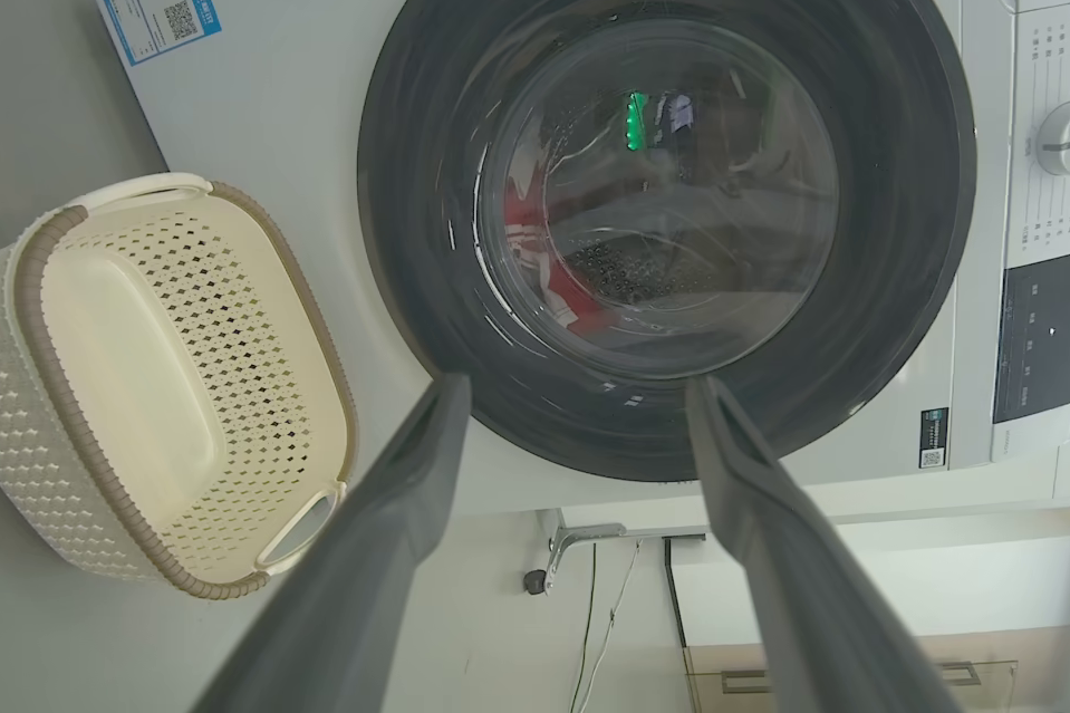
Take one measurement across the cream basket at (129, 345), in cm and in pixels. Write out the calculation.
Real size: about 28.6 cm
Edges: (58, 211), (258, 587)
Size in pixels = sqrt((258 - 58)^2 + (587 - 211)^2) = 426 px
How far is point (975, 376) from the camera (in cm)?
48.5
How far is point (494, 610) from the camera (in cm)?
114.8
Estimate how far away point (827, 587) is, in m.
0.06
